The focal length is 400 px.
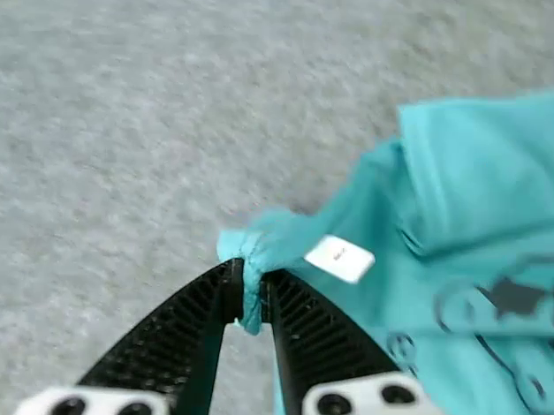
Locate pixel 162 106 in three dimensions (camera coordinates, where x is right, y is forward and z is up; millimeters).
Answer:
(-67, 233, 59)

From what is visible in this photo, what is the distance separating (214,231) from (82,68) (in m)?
0.134

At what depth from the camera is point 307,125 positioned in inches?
8.59

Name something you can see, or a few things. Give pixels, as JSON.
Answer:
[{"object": "white tag", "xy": [340, 259]}, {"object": "teal shirt", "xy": [452, 201]}]

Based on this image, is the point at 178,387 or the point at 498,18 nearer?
the point at 178,387

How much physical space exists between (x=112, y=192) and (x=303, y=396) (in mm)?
189

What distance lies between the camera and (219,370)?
20.8 cm

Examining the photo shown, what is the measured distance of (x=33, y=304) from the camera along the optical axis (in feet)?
0.758

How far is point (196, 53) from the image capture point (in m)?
0.234

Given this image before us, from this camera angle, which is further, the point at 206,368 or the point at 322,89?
the point at 322,89

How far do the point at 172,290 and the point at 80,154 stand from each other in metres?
0.099

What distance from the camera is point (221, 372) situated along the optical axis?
8.20 inches

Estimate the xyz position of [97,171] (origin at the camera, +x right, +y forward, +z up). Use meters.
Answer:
(-0.106, 0.234, 0.021)

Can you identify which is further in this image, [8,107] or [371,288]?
[8,107]

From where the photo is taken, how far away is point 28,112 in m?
0.248

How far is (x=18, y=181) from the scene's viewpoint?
24.3cm

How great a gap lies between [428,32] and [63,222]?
0.230 metres

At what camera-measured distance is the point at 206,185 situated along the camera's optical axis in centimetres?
22.2
